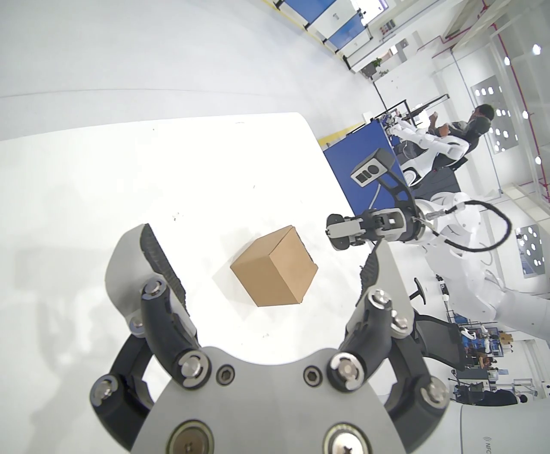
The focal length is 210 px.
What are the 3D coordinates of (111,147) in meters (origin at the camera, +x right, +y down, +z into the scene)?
(-0.179, -0.097, 0.228)

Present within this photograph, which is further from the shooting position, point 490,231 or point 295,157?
point 490,231

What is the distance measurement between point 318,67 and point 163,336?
502.6cm

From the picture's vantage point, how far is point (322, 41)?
15.688ft

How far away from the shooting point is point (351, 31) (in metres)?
5.012

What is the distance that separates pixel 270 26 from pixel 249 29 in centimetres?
76.6

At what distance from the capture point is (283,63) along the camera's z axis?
259.5 centimetres

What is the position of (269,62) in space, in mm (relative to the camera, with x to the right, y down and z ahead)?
(26, -1953, 2287)

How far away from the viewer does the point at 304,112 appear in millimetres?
2629

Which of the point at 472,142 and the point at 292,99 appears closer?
the point at 472,142

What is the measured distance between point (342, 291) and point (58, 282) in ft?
1.763

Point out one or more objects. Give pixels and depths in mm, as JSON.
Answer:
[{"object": "table", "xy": [129, 172], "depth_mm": 236}]

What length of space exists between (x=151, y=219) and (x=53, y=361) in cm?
15.3

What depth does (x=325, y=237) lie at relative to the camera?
551 millimetres

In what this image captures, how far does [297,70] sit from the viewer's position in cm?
289.0

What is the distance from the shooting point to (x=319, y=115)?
3.025 metres

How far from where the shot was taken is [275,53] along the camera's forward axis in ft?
8.194

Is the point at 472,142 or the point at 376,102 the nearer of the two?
the point at 472,142
